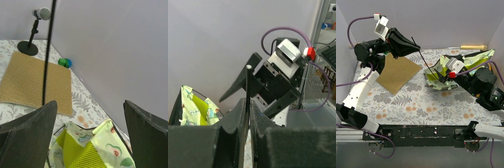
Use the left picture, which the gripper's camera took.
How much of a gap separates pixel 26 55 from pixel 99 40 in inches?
16.44

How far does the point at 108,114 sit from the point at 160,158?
2.554ft

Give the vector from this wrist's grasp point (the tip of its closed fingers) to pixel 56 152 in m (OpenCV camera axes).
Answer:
(-0.096, 0.200, 0.299)

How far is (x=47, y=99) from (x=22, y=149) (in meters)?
0.592

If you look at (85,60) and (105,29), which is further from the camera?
(85,60)

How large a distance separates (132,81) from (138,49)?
0.164 meters

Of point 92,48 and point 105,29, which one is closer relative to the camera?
point 105,29

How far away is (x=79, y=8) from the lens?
0.783 m

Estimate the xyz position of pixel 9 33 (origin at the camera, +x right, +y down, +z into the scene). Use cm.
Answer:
(-43.7, -29.3, 82.3)

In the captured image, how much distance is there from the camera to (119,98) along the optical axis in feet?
2.528

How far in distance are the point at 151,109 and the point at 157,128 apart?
682 millimetres

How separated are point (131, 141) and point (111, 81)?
66.9 cm

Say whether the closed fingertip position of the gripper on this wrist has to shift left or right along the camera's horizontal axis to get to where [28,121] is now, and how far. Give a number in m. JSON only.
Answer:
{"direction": "left", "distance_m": 0.043}

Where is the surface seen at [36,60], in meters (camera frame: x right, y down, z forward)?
(-0.270, -0.134, 0.795)

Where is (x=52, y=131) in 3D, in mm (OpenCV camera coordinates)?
(-30, 45, 130)

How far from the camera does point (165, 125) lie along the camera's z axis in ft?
0.257

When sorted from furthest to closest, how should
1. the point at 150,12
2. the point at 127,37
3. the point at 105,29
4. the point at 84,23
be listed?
1. the point at 84,23
2. the point at 105,29
3. the point at 127,37
4. the point at 150,12

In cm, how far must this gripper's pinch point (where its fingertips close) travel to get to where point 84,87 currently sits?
72.1

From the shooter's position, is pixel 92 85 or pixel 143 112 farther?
pixel 92 85

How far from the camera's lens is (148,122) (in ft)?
0.275

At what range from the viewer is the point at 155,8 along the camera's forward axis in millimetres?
560

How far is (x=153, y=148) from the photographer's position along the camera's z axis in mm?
76

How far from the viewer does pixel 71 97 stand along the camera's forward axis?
0.748 m

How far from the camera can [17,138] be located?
7.1 centimetres

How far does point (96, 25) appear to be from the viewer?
0.745 metres

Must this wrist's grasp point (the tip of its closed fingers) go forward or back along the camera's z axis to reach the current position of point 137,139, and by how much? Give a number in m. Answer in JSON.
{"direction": "back", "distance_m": 0.046}

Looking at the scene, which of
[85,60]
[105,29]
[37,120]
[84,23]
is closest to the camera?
[37,120]
